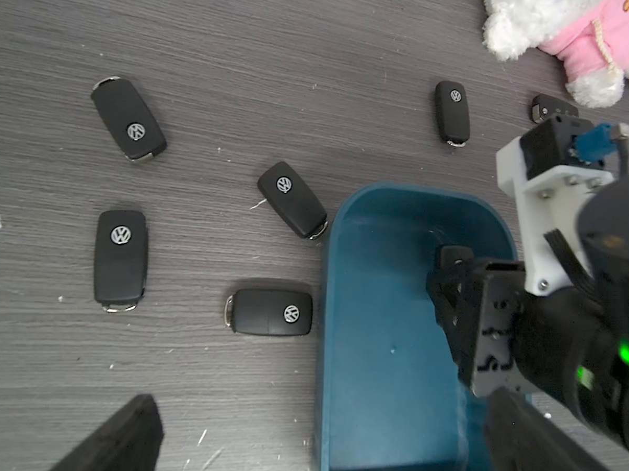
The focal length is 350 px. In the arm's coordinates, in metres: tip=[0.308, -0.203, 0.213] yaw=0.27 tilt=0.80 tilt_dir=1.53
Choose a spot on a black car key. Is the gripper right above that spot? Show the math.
Black car key: at (124, 112)
Going straight down, the gripper lands at: (242, 356)
Error right in the image ≈ -0.105 m
Error up in the image ≈ 0.178 m
Image right, in the arm's axes = (cos(yaw), sin(yaw)) = (cos(0.27), sin(0.27)) = (0.964, 0.267)
Image up, in the arm's axes = (-sin(yaw), cos(yaw)) = (-0.267, 0.964)
Move = error right * image right + error up * image up = -0.105 * (0.964, 0.267) + 0.178 * (-0.267, 0.964) = (-0.149, 0.144) m
Goal = tip + move = (0.308, -0.203) + (-0.149, 0.144) = (0.159, -0.059) m
Distance to move = sqrt((-0.149)^2 + 0.144^2) = 0.207 m
Lined up (within 0.02 m)? 0.207 >= 0.02, so no
